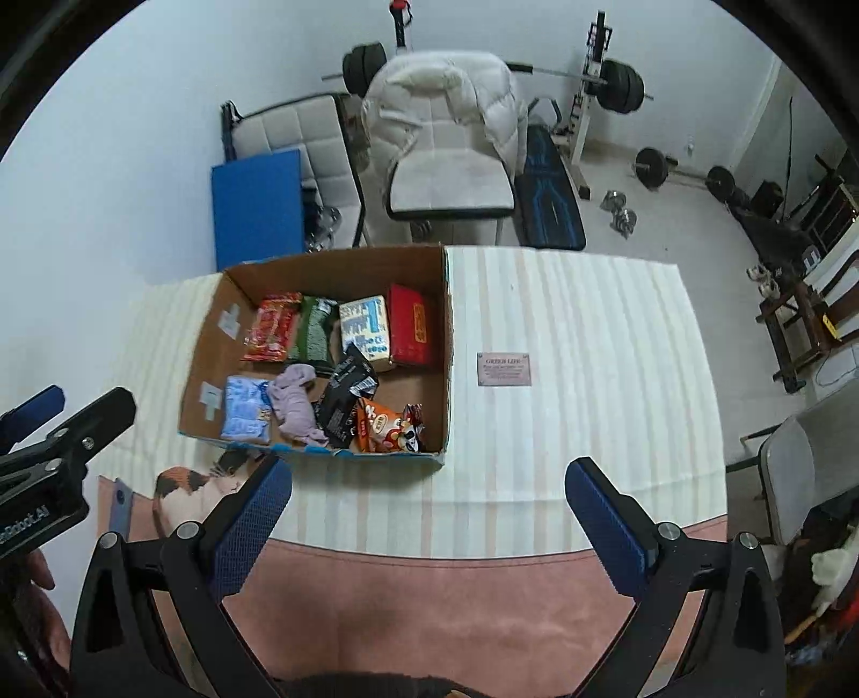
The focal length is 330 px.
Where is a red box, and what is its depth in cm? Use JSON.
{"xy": [409, 321], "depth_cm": 40.5}
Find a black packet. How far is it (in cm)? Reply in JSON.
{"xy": [353, 379], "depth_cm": 37.6}
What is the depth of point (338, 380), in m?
0.38
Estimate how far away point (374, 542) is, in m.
0.35
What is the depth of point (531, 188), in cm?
129.5
